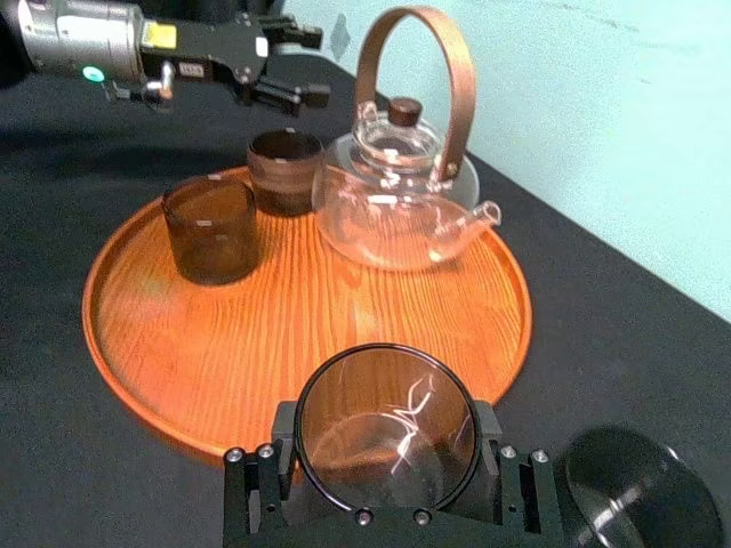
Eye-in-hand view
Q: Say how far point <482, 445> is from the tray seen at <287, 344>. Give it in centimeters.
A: They're about 17.2 cm apart.
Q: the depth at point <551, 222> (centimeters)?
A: It's about 46.4 cm away.
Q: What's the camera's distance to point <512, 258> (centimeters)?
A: Roughly 37.7 cm.
